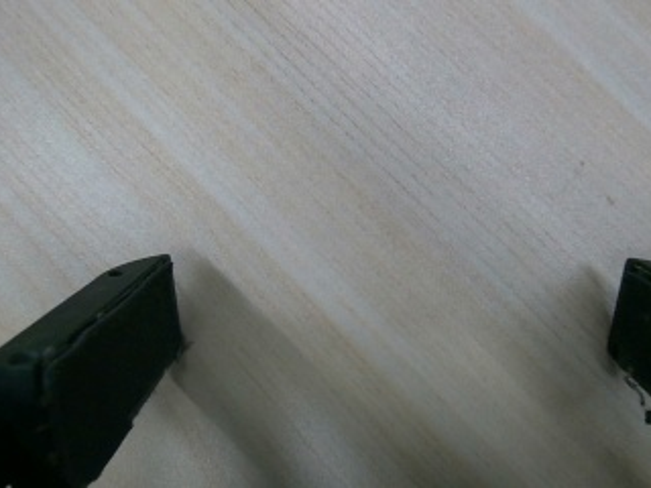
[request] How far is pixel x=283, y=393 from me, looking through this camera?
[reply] 0.100 metres.
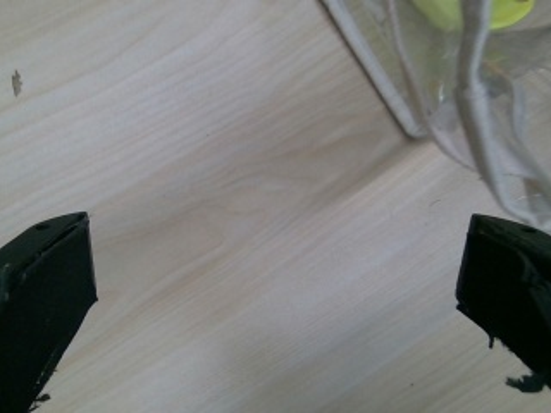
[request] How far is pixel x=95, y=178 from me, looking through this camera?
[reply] 0.225 metres.
